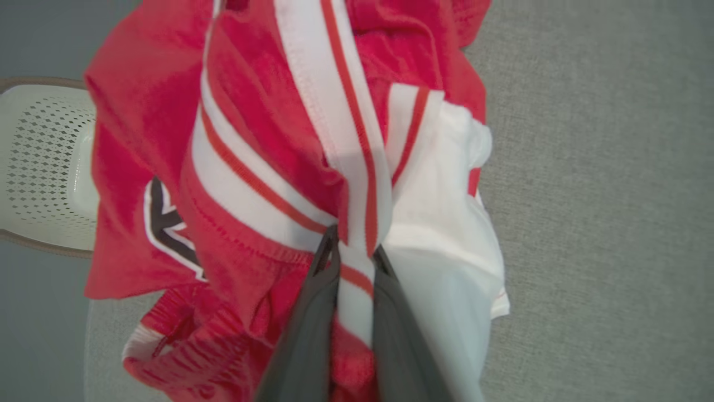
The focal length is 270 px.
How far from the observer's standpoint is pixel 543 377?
13.8 centimetres

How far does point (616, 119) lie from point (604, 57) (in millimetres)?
36

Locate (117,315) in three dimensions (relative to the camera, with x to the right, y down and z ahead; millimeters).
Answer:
(-132, 56, 144)

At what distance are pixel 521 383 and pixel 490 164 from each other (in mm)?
115

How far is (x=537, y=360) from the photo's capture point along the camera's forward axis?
138 mm

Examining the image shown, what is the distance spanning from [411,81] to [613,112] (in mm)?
121

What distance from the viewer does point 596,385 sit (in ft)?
0.455

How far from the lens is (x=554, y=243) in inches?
5.40

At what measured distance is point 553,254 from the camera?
0.450 feet

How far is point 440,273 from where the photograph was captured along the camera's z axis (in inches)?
3.51

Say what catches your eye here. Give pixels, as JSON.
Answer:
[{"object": "garment", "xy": [251, 140]}]

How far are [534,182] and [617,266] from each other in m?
0.064

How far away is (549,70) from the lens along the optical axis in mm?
140

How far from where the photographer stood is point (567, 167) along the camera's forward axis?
138mm

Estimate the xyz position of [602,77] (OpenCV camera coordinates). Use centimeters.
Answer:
(13.3, -7.4, 14.1)

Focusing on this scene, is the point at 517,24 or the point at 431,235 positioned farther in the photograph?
the point at 517,24
